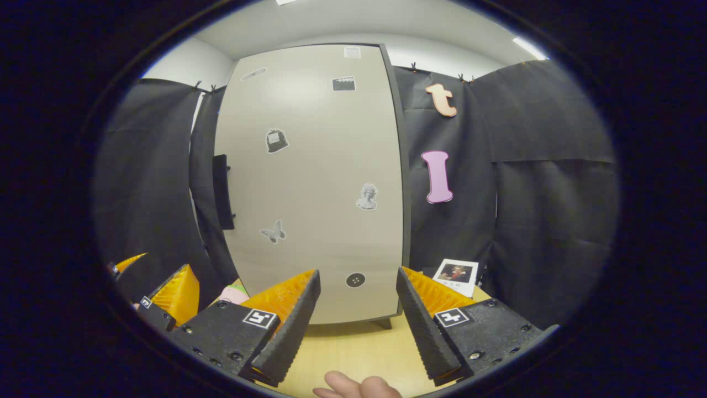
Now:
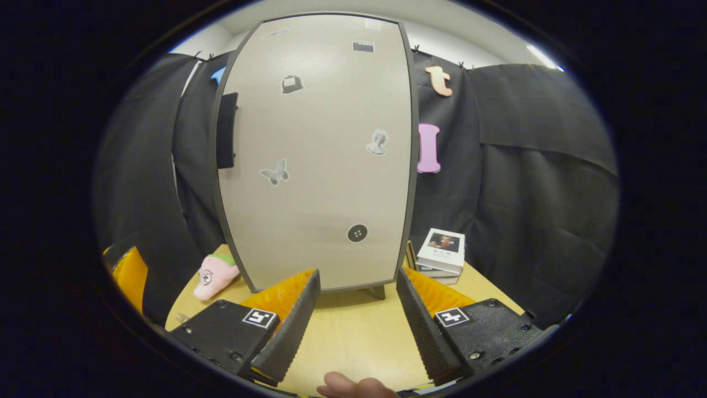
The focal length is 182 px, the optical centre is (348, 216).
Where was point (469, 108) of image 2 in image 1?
[476, 125]
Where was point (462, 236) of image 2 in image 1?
[475, 265]
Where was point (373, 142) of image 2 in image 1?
[363, 198]
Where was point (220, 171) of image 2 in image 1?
[224, 231]
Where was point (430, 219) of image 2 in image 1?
[445, 248]
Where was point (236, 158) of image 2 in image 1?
[235, 219]
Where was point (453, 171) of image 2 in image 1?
[467, 196]
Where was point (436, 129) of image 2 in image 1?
[444, 155]
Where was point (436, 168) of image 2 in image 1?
[448, 196]
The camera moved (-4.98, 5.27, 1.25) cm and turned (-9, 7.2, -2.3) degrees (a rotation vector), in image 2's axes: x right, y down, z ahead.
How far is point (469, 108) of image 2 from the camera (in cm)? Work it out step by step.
In image 1: (476, 125)
Lens distortion: too large to triangulate
Estimated depth ≈ 81.5 cm
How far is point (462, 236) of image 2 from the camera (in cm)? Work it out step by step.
In image 1: (475, 265)
Lens distortion: too large to triangulate
Estimated depth ≈ 68.2 cm
